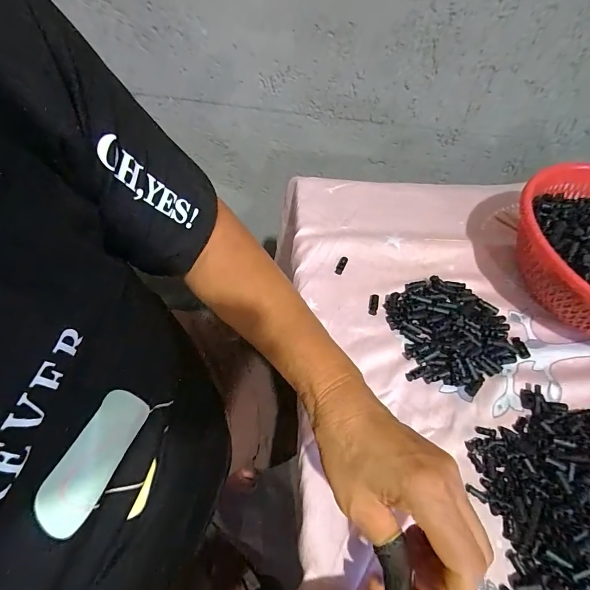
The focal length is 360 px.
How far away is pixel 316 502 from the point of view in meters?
0.30

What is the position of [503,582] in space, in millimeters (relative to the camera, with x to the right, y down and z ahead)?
(162, 224, 277)

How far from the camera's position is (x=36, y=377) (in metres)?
0.17

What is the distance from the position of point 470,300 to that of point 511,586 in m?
0.26

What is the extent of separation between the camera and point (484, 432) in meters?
0.34

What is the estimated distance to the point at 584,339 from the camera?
0.41 metres

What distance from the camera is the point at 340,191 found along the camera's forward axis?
1.734 ft

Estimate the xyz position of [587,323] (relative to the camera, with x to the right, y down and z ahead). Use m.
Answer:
(0.303, 0.029, 0.370)

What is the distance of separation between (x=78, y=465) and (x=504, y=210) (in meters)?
0.58

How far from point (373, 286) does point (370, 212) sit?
0.427 feet

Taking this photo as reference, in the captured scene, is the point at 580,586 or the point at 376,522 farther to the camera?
the point at 580,586

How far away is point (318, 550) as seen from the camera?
278 millimetres

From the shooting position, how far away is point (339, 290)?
42.7 cm

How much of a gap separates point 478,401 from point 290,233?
38.5 cm

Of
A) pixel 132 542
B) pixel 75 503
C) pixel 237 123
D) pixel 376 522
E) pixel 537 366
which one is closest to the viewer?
pixel 75 503

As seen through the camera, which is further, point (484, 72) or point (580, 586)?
point (484, 72)

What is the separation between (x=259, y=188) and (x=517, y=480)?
2.482 feet

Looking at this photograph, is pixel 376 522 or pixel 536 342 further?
pixel 536 342

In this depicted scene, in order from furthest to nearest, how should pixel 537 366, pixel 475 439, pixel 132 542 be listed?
pixel 537 366, pixel 475 439, pixel 132 542

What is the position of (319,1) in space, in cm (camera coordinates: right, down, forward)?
(3.8, -46.9, 56.9)

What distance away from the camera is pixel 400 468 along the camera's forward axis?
8.13 inches

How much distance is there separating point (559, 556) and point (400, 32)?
72.6 cm

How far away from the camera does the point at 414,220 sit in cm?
50.0
